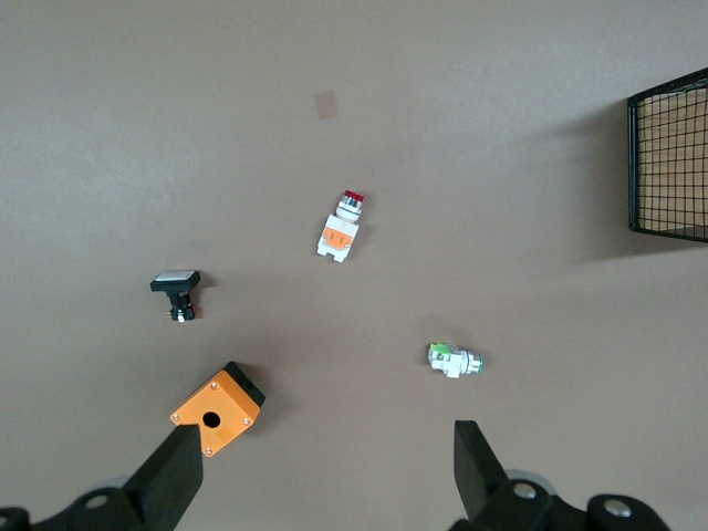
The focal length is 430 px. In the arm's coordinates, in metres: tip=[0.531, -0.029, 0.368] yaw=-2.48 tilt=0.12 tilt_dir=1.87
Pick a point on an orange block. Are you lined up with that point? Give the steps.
Orange block: at (225, 408)
Where the gripper would land: (361, 261)
Gap right in the image ≈ -0.162 m
Gap up in the image ≈ -0.163 m
Image right, in the arm's axes = (cos(yaw), sin(yaw)) = (cos(-2.48), sin(-2.48)) = (-0.789, -0.614)
Image up, in the arm's axes = (-sin(yaw), cos(yaw)) = (0.614, -0.789)
Move = gap right × image right + gap up × image up = -0.162 × (-0.789, -0.614) + (-0.163) × (0.614, -0.789) = (0.028, 0.228) m
Target = tip + move = (0.531, -0.029) + (0.028, 0.228) = (0.559, 0.199) m
Length of the move = √(0.028² + 0.228²) = 0.230 m
Lined up (within 0.02 m)? 0.230 ≥ 0.02, so no
